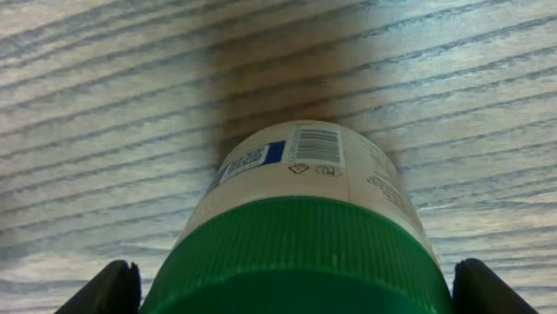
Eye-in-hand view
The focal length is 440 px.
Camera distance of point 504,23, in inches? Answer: 5 inches
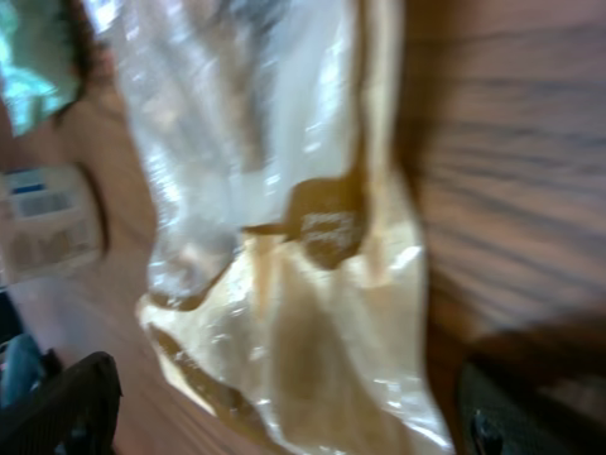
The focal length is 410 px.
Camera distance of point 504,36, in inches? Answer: 3 inches
